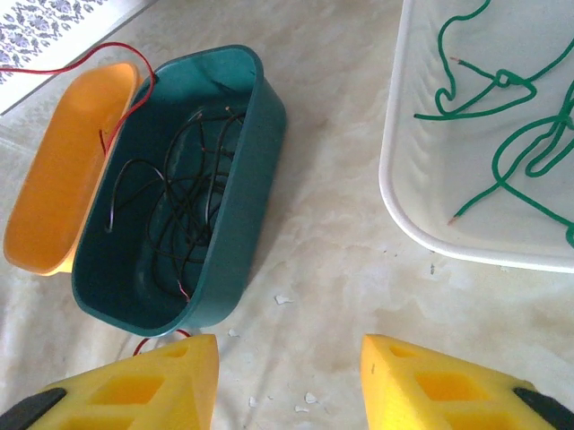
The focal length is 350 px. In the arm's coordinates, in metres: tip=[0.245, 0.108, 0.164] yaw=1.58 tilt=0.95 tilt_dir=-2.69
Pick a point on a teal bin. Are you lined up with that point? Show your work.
Teal bin: at (265, 125)
Spot straight below the gripper: (414, 354)
Gap right in the image: about -0.083 m
Gap up in the image: about 0.171 m
Image right, in the arm's axes = (cos(yaw), sin(yaw)) = (cos(1.58), sin(1.58)) = (-0.009, 1.000)
Image up, in the arm's axes = (-sin(yaw), cos(yaw)) = (-1.000, -0.009)
Move = gap right * image right + gap up * image up = -0.083 * (-0.009, 1.000) + 0.171 * (-1.000, -0.009) = (-0.170, -0.085) m
Target = tip + move = (0.245, 0.108) + (-0.170, -0.085) = (0.075, 0.023) m
Length of the move = sqrt((-0.170)^2 + (-0.085)^2) = 0.190 m
Lined up (within 0.02 m)? 0.190 >= 0.02, so no
